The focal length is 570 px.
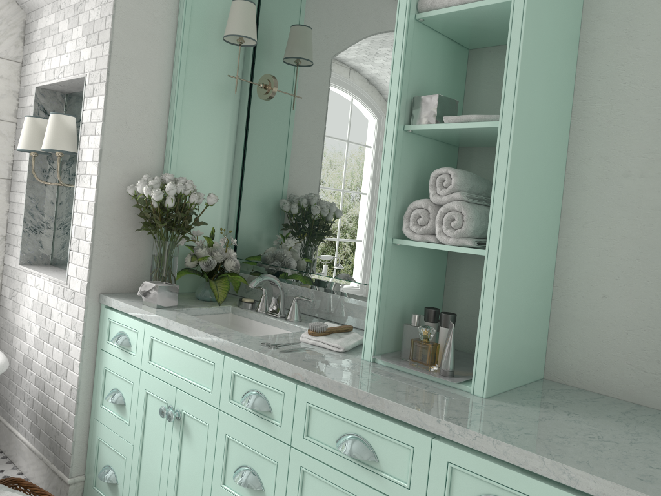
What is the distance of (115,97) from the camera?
9.46 ft

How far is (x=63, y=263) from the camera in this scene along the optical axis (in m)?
3.49

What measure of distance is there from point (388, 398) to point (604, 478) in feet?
1.98

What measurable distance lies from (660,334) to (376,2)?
6.10 feet

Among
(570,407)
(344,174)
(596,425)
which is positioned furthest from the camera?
(344,174)

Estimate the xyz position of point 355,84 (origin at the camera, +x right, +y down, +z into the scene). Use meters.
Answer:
(0.12, -0.68, 2.78)

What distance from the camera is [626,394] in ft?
6.21

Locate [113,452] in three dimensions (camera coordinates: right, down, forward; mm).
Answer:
(-1043, 1097, 2747)

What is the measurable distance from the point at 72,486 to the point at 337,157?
6.98 ft

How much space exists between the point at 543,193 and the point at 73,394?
7.98 ft

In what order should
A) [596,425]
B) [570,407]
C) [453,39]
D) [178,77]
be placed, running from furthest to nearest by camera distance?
[178,77]
[453,39]
[570,407]
[596,425]

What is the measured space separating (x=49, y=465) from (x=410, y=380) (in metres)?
2.22

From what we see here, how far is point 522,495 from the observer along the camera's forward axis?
1.38 m

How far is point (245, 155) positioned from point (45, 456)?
1963mm

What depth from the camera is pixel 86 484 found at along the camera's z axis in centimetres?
291

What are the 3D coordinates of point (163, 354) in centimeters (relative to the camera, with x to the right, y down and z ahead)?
(-73, 57, 250)

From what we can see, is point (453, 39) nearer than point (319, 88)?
Yes

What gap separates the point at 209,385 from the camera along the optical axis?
2.26 m

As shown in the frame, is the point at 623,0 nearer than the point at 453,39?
Yes

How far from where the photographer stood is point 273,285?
277 cm

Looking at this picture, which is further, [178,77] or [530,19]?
[178,77]

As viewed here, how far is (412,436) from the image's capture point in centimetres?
160

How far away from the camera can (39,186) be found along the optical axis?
353 cm
